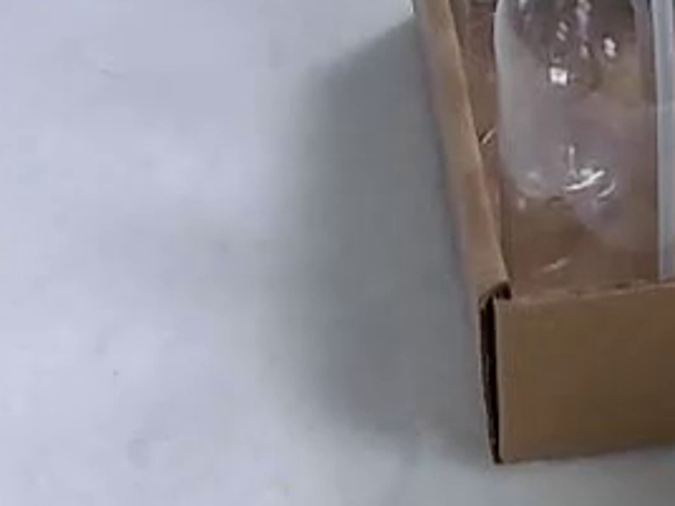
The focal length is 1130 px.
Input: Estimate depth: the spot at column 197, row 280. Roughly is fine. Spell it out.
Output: twenty-six centimetres
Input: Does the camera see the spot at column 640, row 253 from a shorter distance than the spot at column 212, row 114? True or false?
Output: true
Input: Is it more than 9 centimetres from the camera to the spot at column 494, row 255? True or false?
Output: true
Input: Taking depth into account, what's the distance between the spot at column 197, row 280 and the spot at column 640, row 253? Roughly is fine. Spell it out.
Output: eleven centimetres
